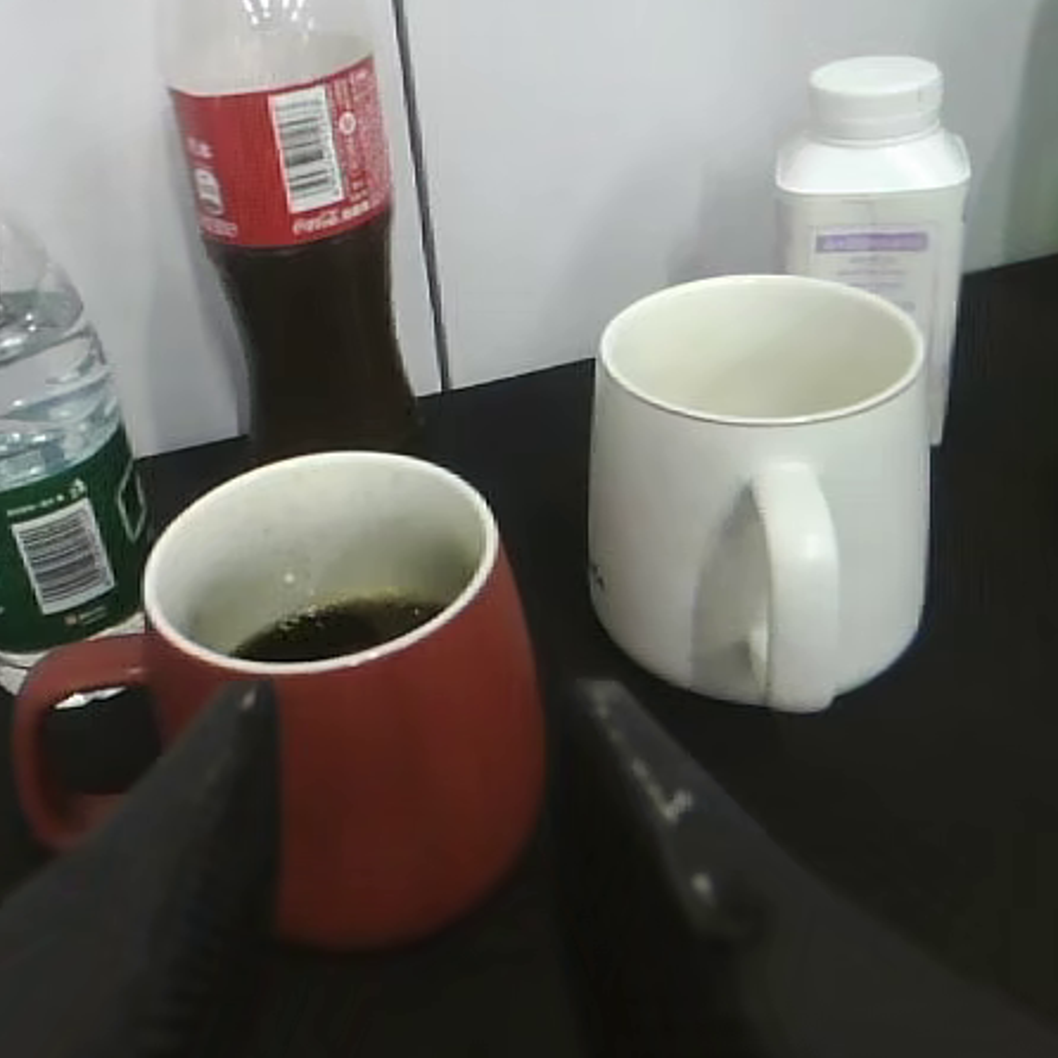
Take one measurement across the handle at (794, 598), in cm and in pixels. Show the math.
Real size ~ 5.5 cm
Edge pixels: (794, 463), (794, 710)
Size in the image = 710 - 463 = 247 px
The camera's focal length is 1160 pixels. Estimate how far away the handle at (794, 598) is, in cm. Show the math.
Depth = focal length * real size / size in the image = 1160 * 5.5 / 247 = 25.8 cm
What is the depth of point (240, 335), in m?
0.37
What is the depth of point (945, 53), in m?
0.46
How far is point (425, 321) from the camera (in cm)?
46.6
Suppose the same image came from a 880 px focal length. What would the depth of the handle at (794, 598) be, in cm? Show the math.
Depth = focal length * real size / size in the image = 880 * 5.5 / 247 = 19.6 cm
